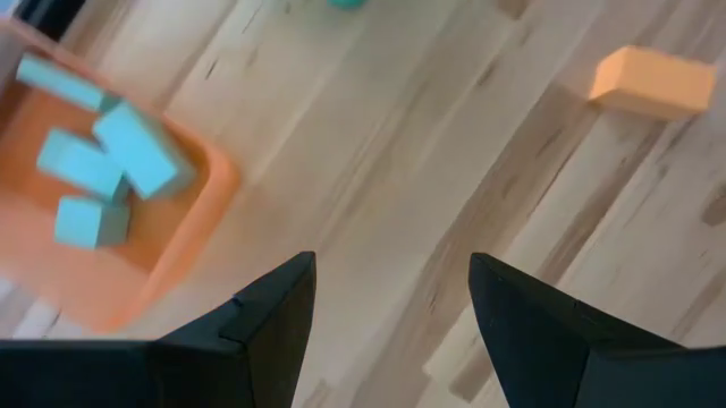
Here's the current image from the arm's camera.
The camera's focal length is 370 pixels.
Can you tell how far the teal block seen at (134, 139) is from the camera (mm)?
About 239 mm from the camera.
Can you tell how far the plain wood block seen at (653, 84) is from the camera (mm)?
About 234 mm from the camera.
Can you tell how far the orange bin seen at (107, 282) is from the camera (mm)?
About 264 mm from the camera.
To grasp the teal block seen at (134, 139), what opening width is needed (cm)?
I'd say 3.5 cm.
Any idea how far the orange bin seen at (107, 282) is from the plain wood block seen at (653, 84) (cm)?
roughly 39.8 cm
